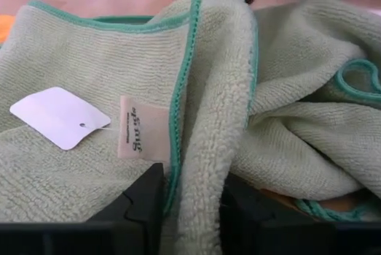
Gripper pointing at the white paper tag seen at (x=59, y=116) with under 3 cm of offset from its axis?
Nope.
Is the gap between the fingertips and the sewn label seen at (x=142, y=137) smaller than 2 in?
Yep.
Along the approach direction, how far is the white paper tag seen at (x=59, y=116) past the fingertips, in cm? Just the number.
3.3
